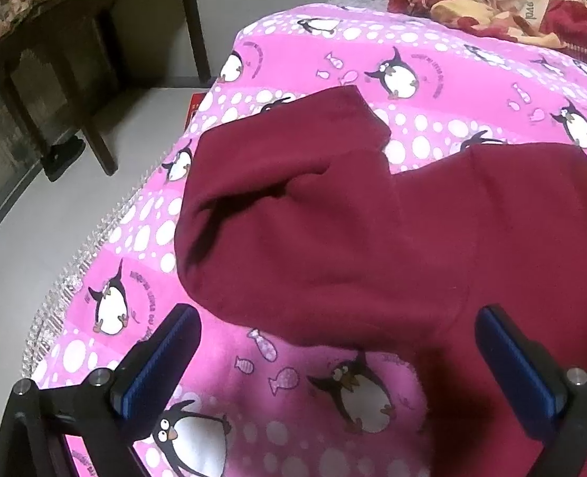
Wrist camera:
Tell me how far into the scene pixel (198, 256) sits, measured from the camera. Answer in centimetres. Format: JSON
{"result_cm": 22}
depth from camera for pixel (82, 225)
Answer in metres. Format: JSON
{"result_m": 1.19}
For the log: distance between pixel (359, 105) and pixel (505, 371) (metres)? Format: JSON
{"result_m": 0.26}
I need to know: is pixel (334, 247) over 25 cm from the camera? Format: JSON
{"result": false}
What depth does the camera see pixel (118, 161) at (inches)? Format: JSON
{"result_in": 55}
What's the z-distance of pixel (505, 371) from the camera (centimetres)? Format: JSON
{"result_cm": 8}
